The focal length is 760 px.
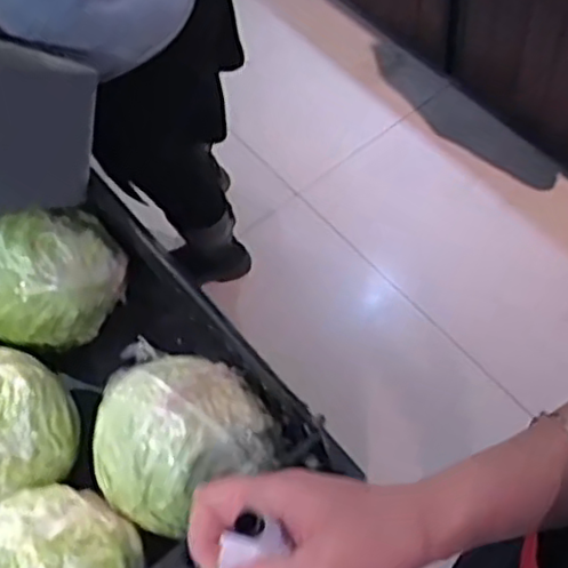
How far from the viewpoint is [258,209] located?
1908 millimetres

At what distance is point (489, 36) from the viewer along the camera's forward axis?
1.699 meters

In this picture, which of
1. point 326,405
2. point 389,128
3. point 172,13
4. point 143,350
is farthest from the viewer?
point 389,128

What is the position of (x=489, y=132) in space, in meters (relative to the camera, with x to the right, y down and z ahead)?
(0.506, -0.374, 1.818)

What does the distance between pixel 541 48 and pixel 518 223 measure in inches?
15.86

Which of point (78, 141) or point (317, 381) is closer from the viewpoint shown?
point (78, 141)

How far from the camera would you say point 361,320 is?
5.535 ft

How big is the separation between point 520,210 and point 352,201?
0.393 m

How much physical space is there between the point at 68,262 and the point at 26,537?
250 millimetres

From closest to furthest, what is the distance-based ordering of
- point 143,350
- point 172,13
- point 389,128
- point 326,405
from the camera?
point 143,350, point 172,13, point 326,405, point 389,128

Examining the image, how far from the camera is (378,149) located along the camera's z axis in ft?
5.922

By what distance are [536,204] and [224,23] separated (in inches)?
36.22

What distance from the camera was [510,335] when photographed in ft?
5.392

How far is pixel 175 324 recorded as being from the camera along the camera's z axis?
795 mm

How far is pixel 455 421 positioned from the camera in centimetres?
160.8

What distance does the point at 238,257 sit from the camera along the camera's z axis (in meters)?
1.738

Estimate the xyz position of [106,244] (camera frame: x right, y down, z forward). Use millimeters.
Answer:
(-173, -40, 758)

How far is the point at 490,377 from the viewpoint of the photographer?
1613 millimetres

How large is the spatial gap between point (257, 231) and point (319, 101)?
1.392 ft

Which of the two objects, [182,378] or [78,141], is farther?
[78,141]

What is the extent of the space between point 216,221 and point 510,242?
0.698m

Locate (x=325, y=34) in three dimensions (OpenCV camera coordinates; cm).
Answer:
(11.2, -66.9, 201.6)
